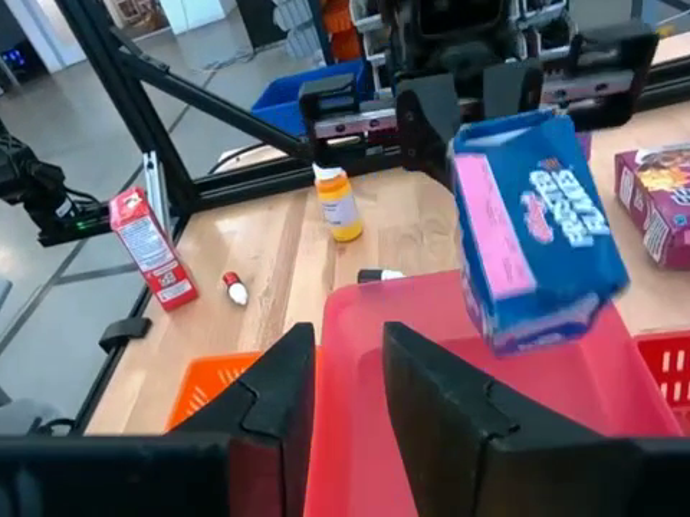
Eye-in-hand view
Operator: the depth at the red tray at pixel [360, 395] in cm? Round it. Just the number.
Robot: 37
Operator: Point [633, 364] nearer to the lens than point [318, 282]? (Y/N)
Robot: Y
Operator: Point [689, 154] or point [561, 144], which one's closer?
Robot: point [561, 144]
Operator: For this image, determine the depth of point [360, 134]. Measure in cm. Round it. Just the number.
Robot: 29
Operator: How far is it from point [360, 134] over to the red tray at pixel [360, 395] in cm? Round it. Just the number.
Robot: 20
